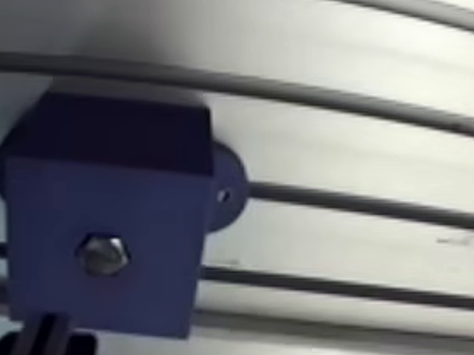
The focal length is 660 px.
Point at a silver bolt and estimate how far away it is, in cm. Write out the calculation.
Position in the image: (101, 251)
Endpoints: (77, 255), (128, 255)
Size in the image = 128 - 77 = 51 px
Real size: about 1.9 cm
Distance from the camera = focal length * real size / size in the image = 660 * 1.9 / 51 = 24.6 cm
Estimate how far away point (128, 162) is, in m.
0.229
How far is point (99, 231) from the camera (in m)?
0.240
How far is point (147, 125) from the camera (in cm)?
25.8
